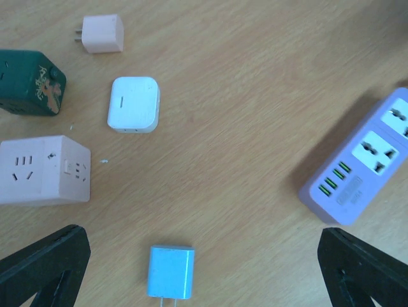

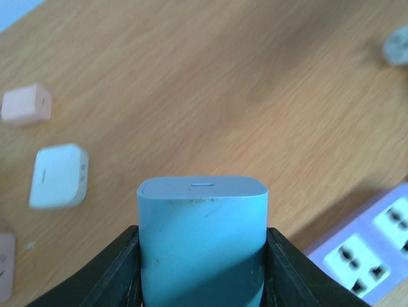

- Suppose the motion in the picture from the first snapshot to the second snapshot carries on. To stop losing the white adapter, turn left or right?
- left
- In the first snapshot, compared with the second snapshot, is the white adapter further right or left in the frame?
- right
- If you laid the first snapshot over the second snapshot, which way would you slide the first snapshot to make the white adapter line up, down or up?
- down
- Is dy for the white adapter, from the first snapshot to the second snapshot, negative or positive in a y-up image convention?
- negative
